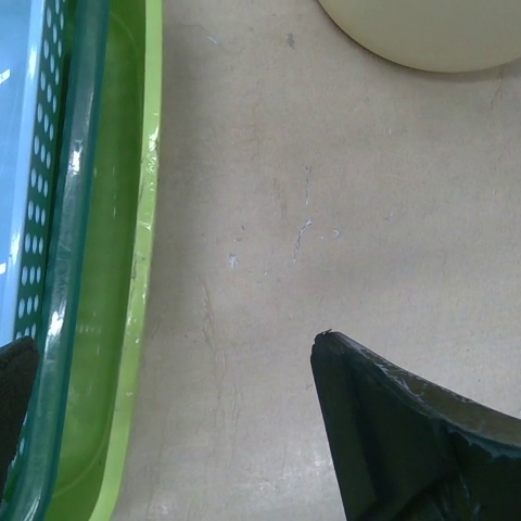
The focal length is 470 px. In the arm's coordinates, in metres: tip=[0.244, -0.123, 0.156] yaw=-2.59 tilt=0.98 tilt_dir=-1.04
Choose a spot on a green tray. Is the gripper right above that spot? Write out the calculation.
Green tray: at (121, 219)
Going straight down, the gripper lands at: (185, 339)
Offset right in the picture ≈ -0.031 m
Offset up in the picture ≈ 0.057 m
Picture right, in the arm's axes = (cos(yaw), sin(yaw)) = (cos(-2.59), sin(-2.59)) = (-0.852, -0.524)
Picture up, in the arm's axes = (-sin(yaw), cos(yaw)) = (0.524, -0.852)
Move = offset right * picture right + offset up * picture up = -0.031 * (-0.852, -0.524) + 0.057 * (0.524, -0.852) = (0.056, -0.032) m
Goal = tip + move = (0.244, -0.123) + (0.056, -0.032) = (0.300, -0.155) m
Distance to move = sqrt(0.056^2 + (-0.032)^2) = 0.064 m
Lined up (within 0.02 m)? 0.064 >= 0.02, so no
